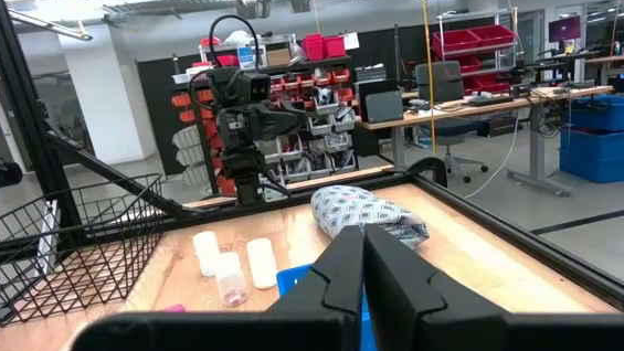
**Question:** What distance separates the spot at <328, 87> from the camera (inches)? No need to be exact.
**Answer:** It's 90 in away.

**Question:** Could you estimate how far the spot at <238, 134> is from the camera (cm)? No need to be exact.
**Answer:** About 59 cm from the camera.

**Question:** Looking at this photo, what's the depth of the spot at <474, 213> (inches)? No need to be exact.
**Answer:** About 23 in.

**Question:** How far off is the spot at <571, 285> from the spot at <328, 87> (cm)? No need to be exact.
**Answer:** About 203 cm.

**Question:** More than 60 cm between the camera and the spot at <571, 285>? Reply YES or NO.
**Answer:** NO.

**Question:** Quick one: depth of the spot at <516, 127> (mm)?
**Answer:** About 3580 mm from the camera.

